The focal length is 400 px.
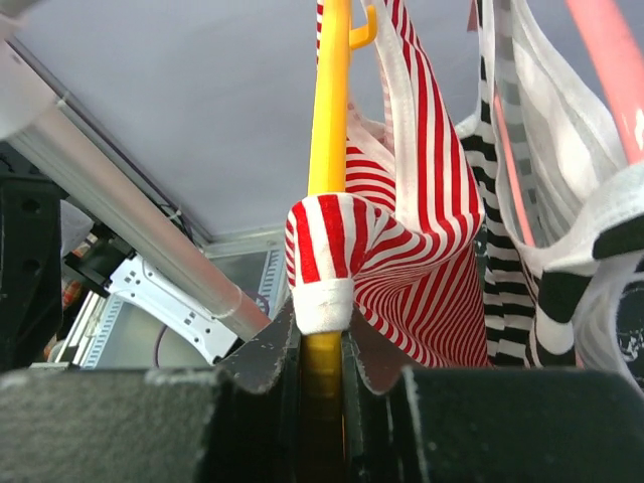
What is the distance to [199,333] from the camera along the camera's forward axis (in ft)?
1.628

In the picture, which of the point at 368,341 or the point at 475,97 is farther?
the point at 475,97

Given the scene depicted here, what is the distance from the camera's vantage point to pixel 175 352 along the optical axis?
71.4cm

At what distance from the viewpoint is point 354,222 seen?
0.112 metres

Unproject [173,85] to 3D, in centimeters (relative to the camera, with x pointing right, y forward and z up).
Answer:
(-21.8, 55.9, 23.0)

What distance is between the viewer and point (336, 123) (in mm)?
126

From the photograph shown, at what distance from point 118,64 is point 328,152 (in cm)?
55.8

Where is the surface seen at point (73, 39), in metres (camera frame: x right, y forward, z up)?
(-0.336, 0.520, 0.275)

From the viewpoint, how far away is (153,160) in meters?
0.687

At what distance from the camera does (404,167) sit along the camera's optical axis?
0.166m

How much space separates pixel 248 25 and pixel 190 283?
0.409 meters

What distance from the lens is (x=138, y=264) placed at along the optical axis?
1.730 ft

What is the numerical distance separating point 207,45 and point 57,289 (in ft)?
1.306

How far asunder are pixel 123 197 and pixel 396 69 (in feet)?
0.407

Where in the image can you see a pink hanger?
[604,55]

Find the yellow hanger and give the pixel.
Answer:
(329, 121)

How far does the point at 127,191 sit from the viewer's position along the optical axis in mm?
154

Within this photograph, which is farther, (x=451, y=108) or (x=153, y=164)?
(x=153, y=164)

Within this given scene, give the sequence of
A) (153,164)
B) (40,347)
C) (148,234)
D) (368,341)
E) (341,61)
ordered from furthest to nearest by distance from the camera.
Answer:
(153,164) > (40,347) > (148,234) > (341,61) > (368,341)
